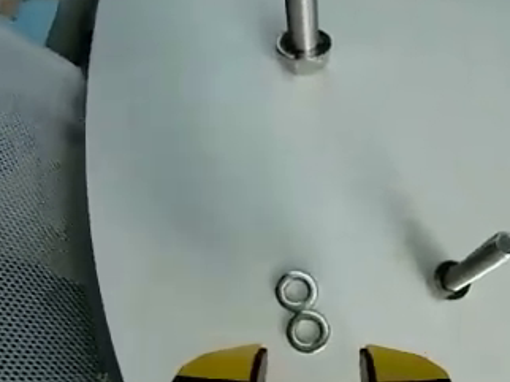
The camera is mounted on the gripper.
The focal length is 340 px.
Do you know how wide the small steel washer at (306, 316) is? Roughly is fine. Answer in a sentence.
Answer: I'd put it at 2 centimeters.
Find the distance between the small steel washer at (306, 316) and the camera. Roughly is fine. Answer in a sentence.
Answer: It's 15 centimeters away.
